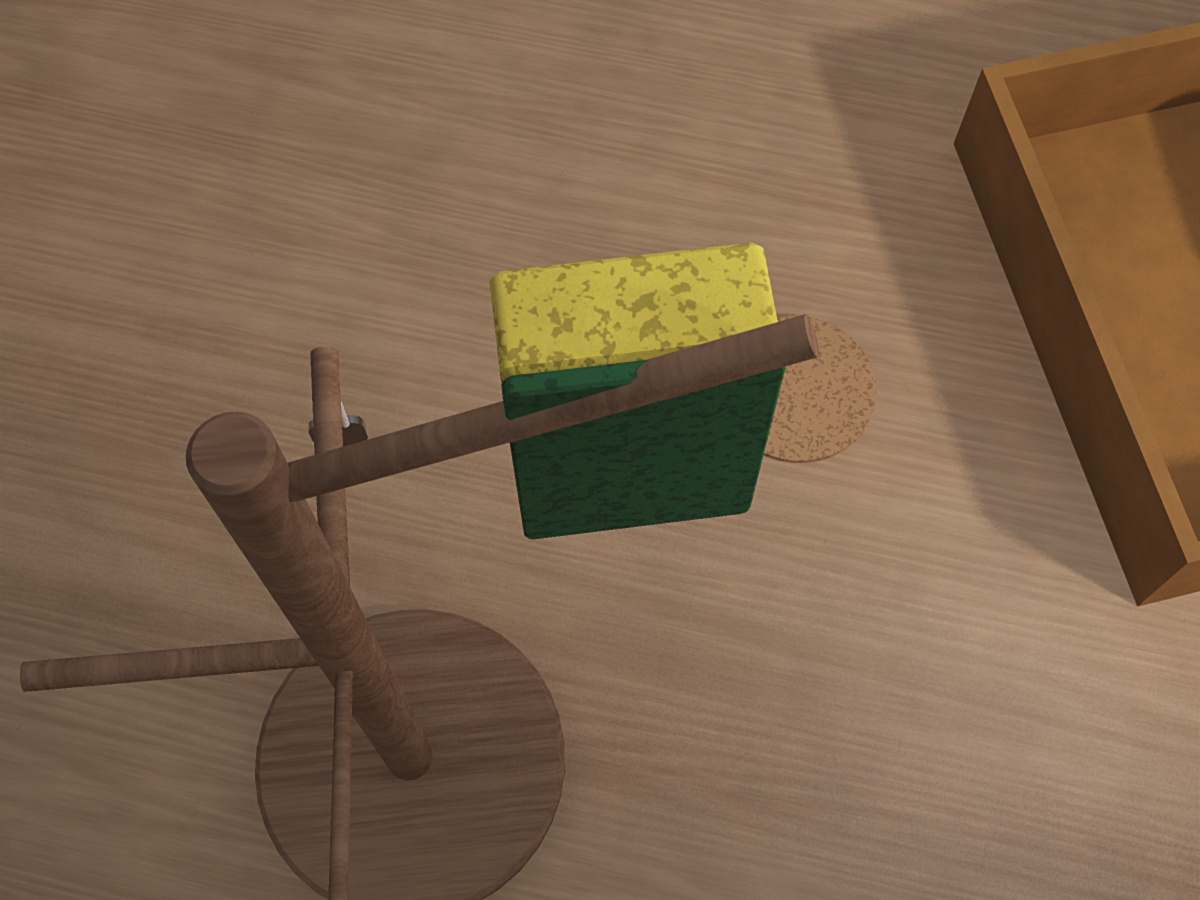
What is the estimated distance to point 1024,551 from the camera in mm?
824

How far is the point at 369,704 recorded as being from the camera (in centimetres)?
60.9

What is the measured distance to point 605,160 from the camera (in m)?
0.92

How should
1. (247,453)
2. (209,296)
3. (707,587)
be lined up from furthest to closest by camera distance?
(209,296) > (707,587) > (247,453)

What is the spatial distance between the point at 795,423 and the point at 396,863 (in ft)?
1.04

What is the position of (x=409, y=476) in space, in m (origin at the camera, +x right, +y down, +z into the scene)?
(-0.105, 0.015, 0.840)

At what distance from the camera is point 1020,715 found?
31.09 inches

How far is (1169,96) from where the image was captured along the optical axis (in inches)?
36.07

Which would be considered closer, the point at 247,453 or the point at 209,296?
the point at 247,453

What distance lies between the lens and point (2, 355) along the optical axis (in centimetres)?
86.7

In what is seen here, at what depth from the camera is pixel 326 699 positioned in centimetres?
77.8

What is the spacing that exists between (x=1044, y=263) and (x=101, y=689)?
1.812ft

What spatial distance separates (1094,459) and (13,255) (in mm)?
627

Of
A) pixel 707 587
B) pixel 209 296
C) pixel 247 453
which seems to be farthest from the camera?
pixel 209 296

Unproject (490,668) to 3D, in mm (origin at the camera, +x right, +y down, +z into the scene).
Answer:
(-56, 113, 784)

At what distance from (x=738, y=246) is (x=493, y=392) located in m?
0.48

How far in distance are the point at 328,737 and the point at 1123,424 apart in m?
0.43

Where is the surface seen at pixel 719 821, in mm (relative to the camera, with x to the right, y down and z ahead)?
(60, 188, 769)

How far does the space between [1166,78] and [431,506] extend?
0.50 m

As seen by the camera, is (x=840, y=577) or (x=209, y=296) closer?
(x=840, y=577)

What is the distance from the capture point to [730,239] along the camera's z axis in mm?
897

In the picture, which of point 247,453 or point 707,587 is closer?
point 247,453

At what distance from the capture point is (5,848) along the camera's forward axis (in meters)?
0.76
